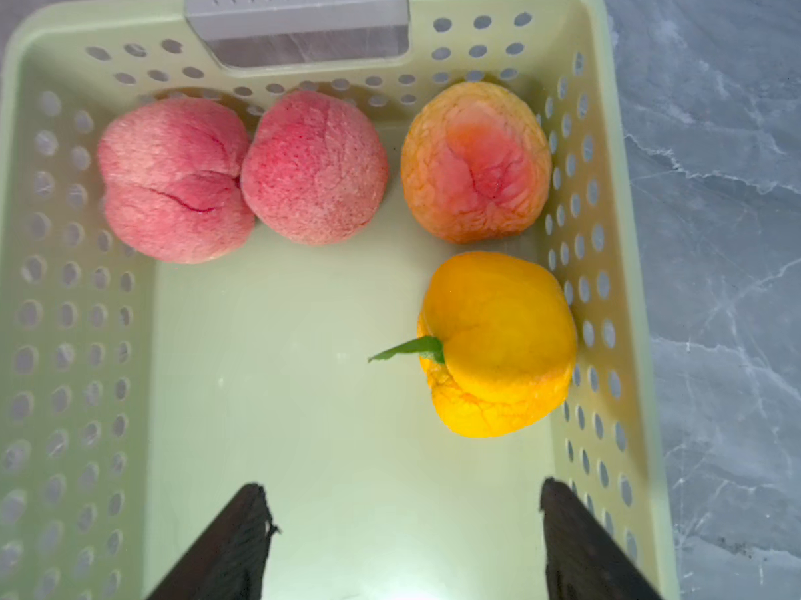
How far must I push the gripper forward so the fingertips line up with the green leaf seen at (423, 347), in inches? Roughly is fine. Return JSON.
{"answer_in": 3}

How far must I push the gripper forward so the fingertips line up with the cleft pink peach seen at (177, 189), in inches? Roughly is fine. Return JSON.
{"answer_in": 4}

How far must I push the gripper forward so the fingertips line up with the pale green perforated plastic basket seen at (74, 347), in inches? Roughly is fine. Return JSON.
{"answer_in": 3}

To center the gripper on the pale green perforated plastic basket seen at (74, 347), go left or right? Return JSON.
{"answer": "left"}

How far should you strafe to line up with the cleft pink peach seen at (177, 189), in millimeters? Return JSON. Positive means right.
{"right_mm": -90}

